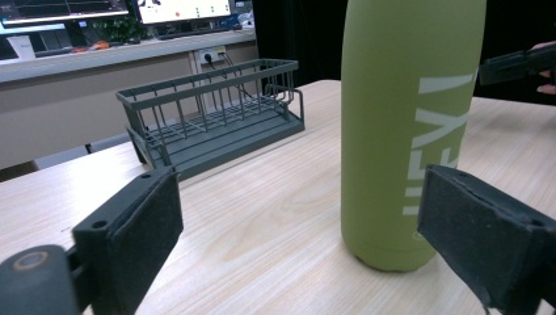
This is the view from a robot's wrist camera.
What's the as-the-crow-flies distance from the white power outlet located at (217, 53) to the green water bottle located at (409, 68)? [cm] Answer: approximately 172.4 cm
